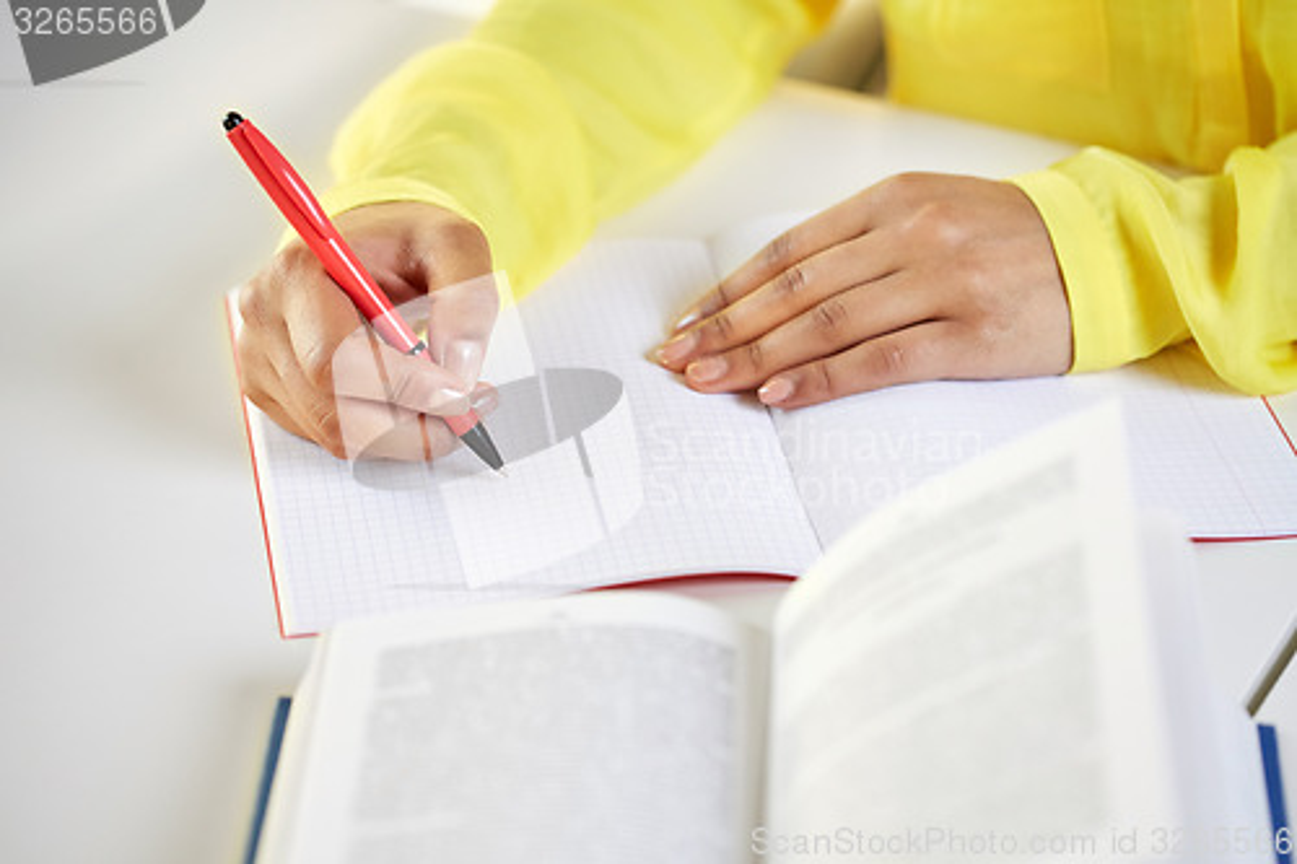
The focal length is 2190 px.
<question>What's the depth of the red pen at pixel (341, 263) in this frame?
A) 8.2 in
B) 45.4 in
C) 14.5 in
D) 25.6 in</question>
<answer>D) 25.6 in</answer>
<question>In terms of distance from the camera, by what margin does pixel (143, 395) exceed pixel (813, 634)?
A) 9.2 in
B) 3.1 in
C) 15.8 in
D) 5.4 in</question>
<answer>D) 5.4 in</answer>
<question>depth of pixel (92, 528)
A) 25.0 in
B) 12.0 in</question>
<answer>A) 25.0 in</answer>
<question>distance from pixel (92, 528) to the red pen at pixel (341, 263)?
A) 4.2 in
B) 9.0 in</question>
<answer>A) 4.2 in</answer>
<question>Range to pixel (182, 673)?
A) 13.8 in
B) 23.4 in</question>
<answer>B) 23.4 in</answer>
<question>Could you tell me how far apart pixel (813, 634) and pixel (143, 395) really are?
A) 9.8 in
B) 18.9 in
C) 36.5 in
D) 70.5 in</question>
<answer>A) 9.8 in</answer>
